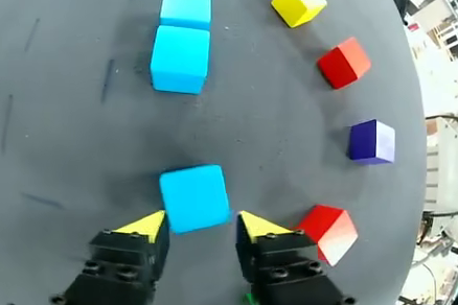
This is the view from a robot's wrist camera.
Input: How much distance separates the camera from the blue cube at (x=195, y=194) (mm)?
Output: 103 millimeters
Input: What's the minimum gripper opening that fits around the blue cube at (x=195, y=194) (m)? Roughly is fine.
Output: 0.03 meters
